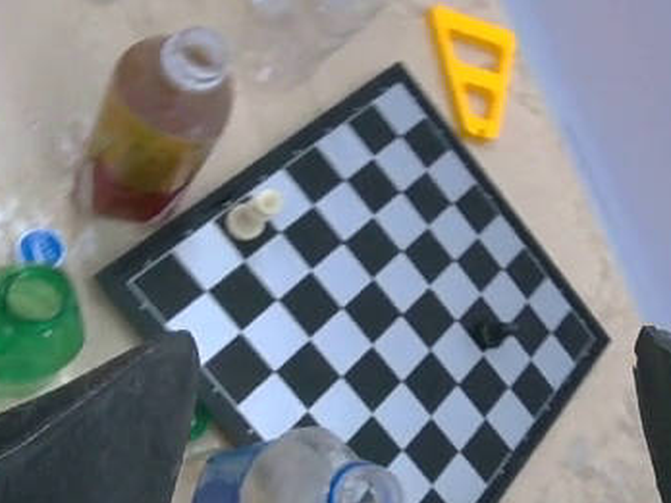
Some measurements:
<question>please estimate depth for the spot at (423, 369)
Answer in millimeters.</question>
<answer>575 millimeters</answer>
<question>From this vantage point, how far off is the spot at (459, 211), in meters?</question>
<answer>0.633 meters</answer>
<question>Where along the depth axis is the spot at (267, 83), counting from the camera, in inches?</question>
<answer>23.7 inches</answer>
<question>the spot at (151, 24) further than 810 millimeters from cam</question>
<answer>no</answer>
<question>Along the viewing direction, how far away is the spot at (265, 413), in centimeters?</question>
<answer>51.4 centimeters</answer>
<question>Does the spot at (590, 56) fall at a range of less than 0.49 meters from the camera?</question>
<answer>no</answer>
